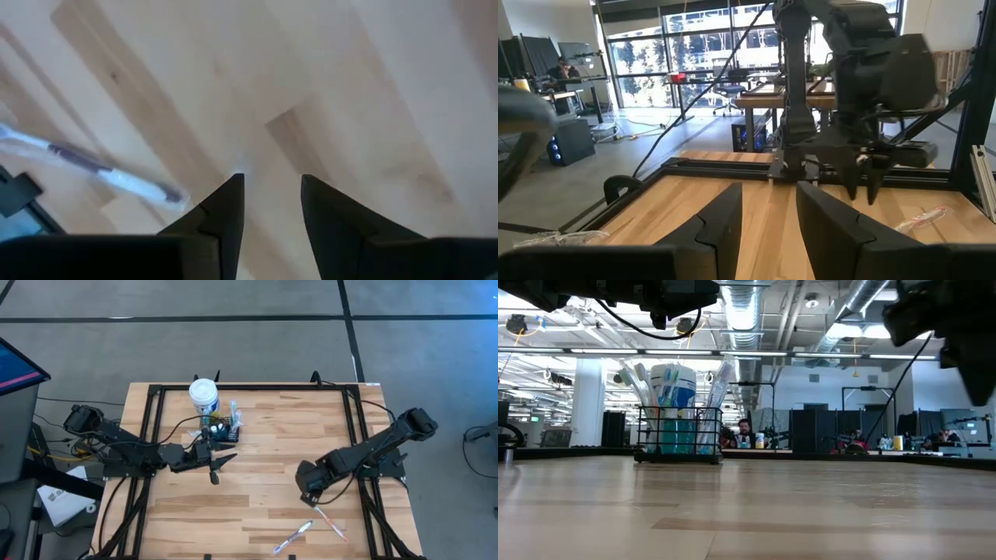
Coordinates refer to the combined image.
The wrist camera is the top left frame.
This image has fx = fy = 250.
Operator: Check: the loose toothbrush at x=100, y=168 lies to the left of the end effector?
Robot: yep
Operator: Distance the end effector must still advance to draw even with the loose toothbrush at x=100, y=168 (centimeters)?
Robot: 9.8 centimeters
